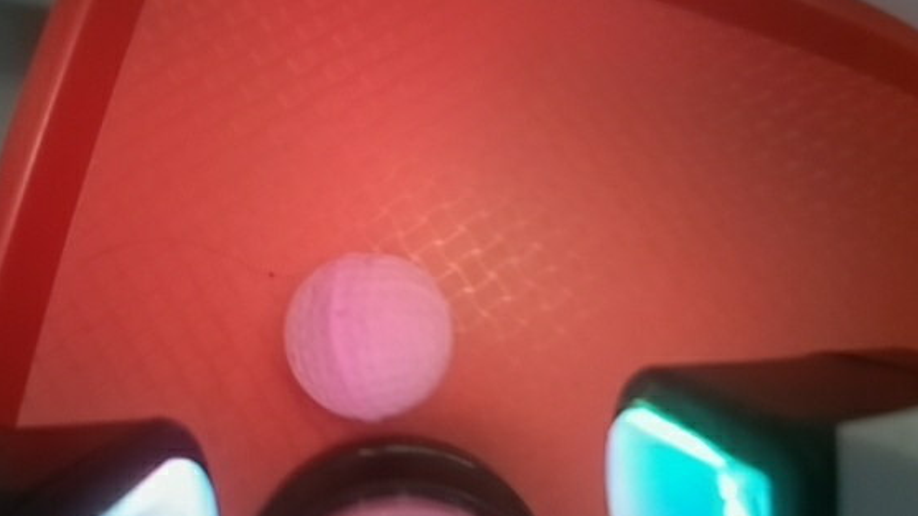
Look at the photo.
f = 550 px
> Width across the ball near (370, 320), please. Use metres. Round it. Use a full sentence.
Edge to edge, the ball near (370, 320) spans 0.04 m.
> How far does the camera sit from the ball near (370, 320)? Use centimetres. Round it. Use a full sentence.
The ball near (370, 320) appears at a camera distance of 12 cm.
